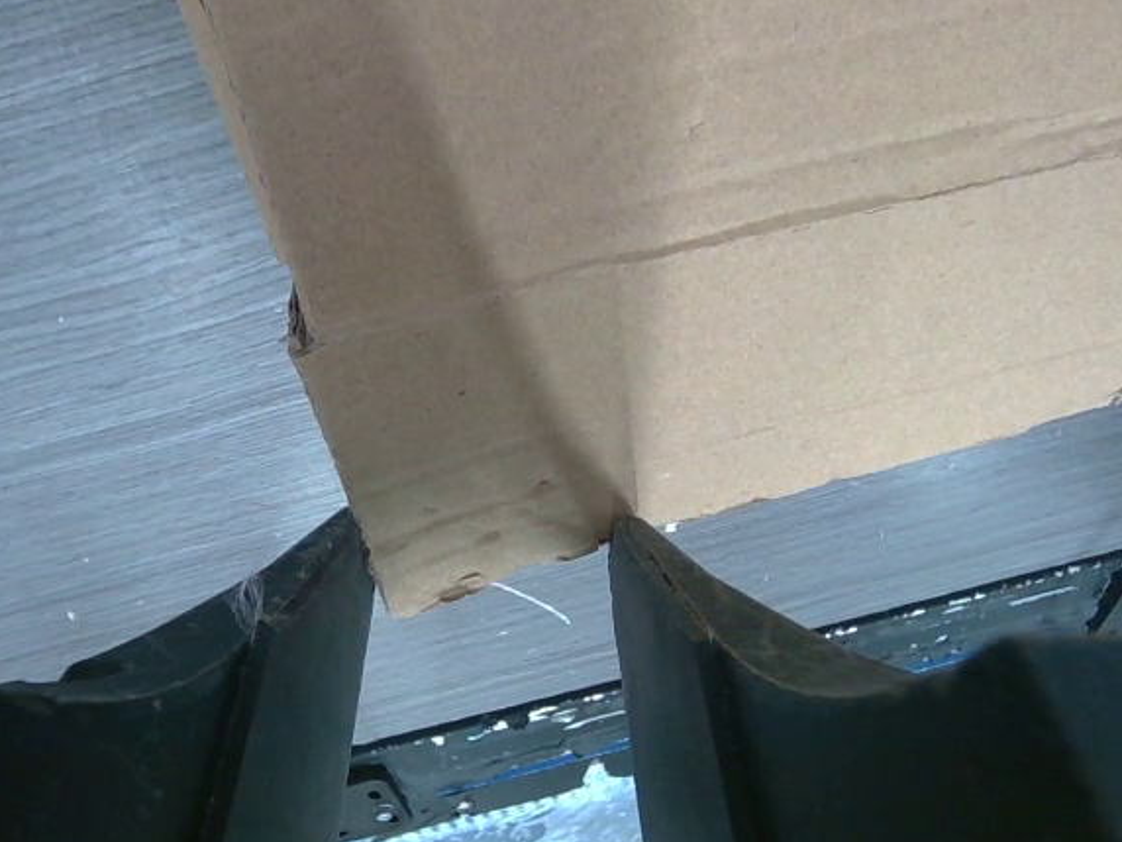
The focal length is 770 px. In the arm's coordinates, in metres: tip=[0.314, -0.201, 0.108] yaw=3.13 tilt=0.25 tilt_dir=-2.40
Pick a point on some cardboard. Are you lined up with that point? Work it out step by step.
Cardboard: at (660, 236)
Spot straight below the gripper: (485, 514)
Error right in the image ≈ 0.026 m
Error up in the image ≈ 0.056 m
Image right, in the arm's axes = (cos(yaw), sin(yaw)) = (cos(3.13), sin(3.13)) = (-1.000, 0.012)
Image up, in the arm's axes = (-sin(yaw), cos(yaw)) = (-0.012, -1.000)
Move = error right × image right + error up × image up = 0.026 × (-1.000, 0.012) + 0.056 × (-0.012, -1.000) = (-0.027, -0.056) m
Goal = tip + move = (0.314, -0.201) + (-0.027, -0.056) = (0.287, -0.257) m
Distance to move = √((-0.027)² + (-0.056)²) = 0.062 m
Lined up (within 0.02 m)? 0.062 ≥ 0.02, so no
